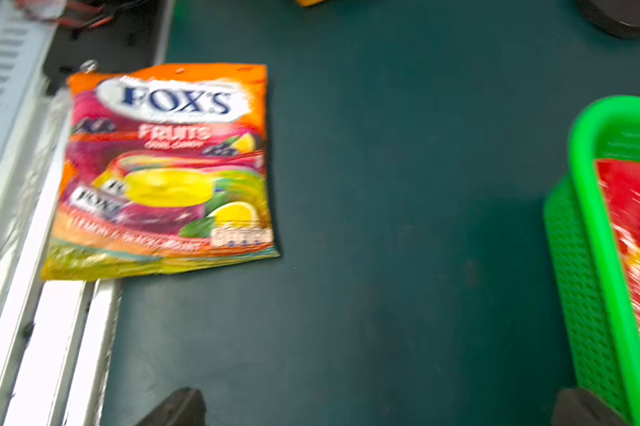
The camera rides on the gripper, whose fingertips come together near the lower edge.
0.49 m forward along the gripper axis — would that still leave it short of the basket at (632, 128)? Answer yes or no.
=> No.
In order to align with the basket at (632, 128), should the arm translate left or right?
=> Right.
